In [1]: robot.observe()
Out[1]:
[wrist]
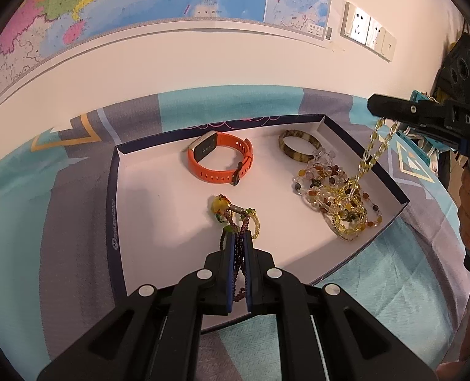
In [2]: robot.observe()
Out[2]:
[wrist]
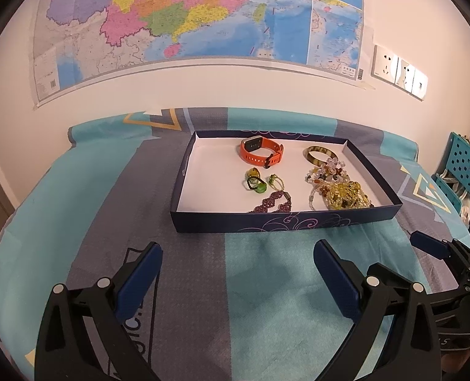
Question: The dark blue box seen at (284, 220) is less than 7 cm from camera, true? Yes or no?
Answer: no

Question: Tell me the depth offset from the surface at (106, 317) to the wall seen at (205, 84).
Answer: approximately 29.7 cm

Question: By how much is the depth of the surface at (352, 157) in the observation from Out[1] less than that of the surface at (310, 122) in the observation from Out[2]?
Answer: 14.5 cm

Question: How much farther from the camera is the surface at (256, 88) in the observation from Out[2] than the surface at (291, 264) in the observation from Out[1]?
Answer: 21.1 cm

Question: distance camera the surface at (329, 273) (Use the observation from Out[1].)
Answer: approximately 11.1 cm

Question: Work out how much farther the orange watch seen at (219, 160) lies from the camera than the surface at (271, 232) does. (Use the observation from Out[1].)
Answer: approximately 4.9 cm

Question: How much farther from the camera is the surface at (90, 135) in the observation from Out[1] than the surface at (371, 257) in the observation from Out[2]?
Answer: 4.5 cm

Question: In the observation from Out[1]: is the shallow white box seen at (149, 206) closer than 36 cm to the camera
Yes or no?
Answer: yes

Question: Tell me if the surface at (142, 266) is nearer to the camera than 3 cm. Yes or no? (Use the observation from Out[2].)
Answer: no

